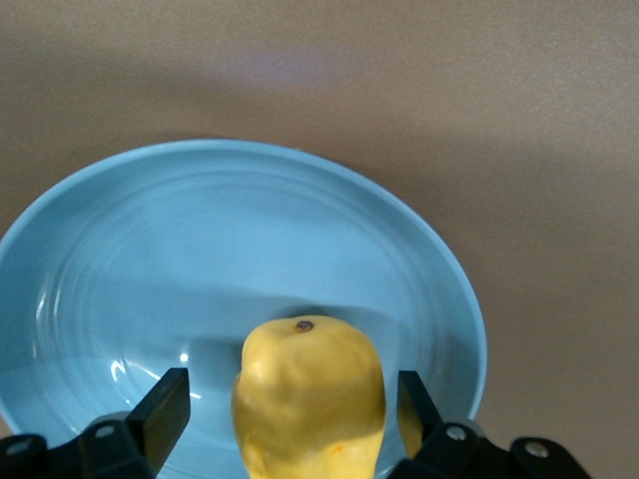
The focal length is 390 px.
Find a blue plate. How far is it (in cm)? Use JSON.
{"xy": [200, 240], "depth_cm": 15.0}
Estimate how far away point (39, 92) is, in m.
0.133
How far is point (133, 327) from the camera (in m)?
0.164
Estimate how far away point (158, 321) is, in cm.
16.4
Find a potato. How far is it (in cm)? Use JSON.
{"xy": [310, 395], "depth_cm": 12.6}
